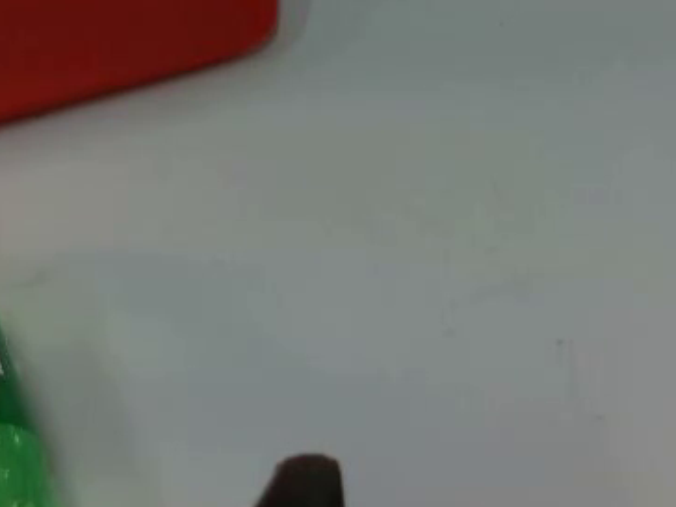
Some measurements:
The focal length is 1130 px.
i need the depth for pixel (103, 290)
(in cm)
49.2 cm.
i need the depth for pixel (626, 238)
(in cm)
49.5 cm.
i need the depth for pixel (665, 450)
(in cm)
43.0 cm.
i need the depth for pixel (593, 494)
(in cm)
42.1 cm.
